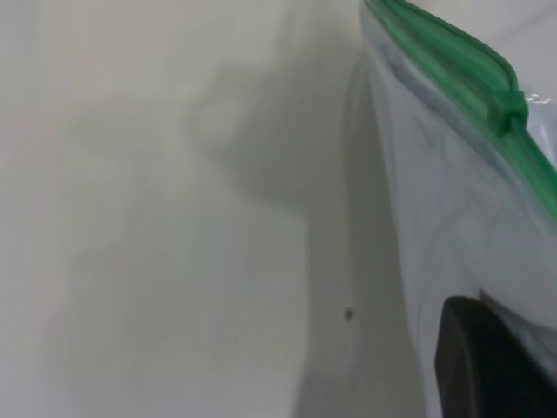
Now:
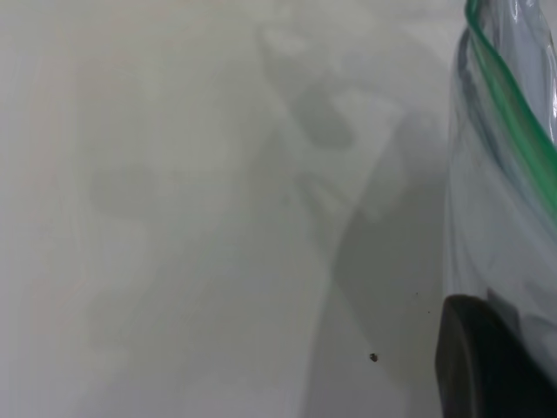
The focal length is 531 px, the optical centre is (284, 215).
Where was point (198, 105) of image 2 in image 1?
[138, 51]
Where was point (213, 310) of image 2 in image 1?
[166, 283]
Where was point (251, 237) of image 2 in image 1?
[205, 199]
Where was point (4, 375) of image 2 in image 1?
out of view
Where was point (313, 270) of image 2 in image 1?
[274, 232]
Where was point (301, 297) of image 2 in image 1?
[262, 262]
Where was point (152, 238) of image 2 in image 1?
[94, 206]
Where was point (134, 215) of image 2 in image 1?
[71, 182]
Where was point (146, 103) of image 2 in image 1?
[78, 50]
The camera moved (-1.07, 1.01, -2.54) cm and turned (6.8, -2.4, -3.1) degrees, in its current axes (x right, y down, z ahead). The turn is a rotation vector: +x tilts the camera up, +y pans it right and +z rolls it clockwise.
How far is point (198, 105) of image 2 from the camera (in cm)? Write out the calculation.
In image 1: (138, 51)
Lens distortion: small
With the camera's turn undone = (138, 51) rotated by (-6.8, 2.4, 3.1) degrees = (173, 112)
Shift in x = 173 - 198 = -25 px
Pixels from centre = 173 - 284 = -111 px
Depth = (focal length * move right - pixels from centre * move ahead) / shift = (531 * (-1.07) - (-111) * (-2.54)) / (-25) = (-568.17 - 281.94) / (-25) = -850.11 / (-25) = 34.0 cm
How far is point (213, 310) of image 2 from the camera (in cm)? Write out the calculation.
In image 1: (166, 283)
Lens distortion: small
With the camera's turn undone = (166, 283) rotated by (-6.8, 2.4, 3.1) degrees = (182, 341)
Shift in x = 182 - 213 = -31 px
Pixels from centre = 182 - 284 = -102 px
Depth = (focal length * move right - pixels from centre * move ahead) / shift = (531 * (-1.07) - (-102) * (-2.54)) / (-31) = (-568.17 - 259.08) / (-31) = -827.25 / (-31) = 26.7 cm
